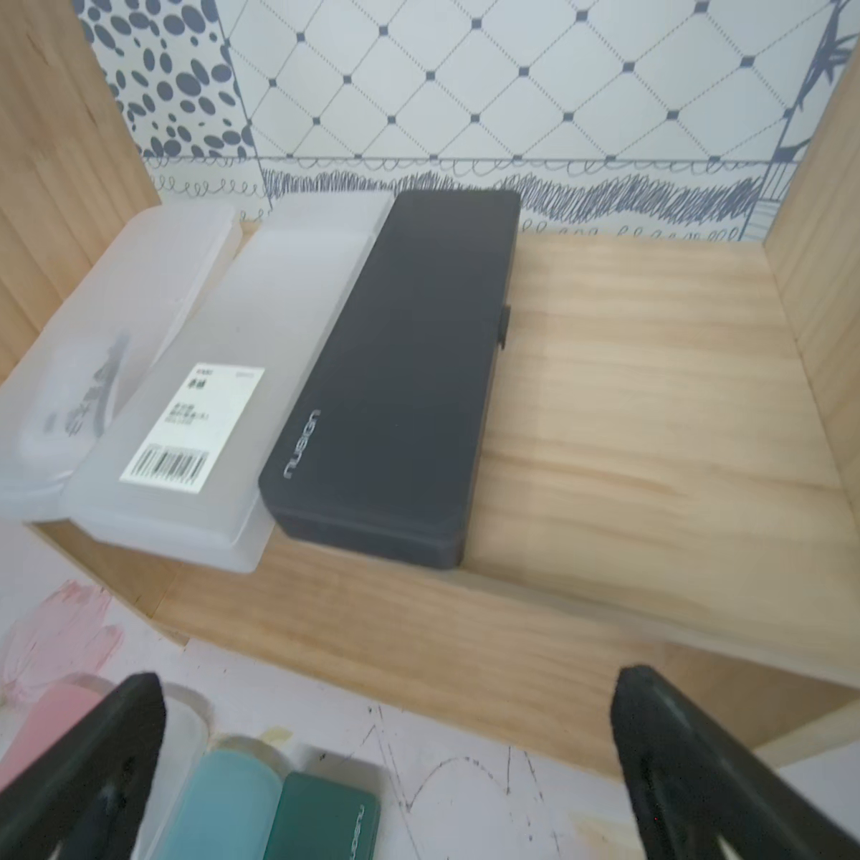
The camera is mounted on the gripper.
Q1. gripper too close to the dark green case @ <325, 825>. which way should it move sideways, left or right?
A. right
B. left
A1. A

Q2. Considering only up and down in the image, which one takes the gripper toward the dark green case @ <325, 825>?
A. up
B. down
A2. B

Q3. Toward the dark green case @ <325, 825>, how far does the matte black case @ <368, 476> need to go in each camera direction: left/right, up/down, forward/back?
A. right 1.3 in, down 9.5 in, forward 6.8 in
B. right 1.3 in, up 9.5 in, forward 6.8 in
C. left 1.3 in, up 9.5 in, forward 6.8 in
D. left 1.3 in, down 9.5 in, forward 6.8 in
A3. D

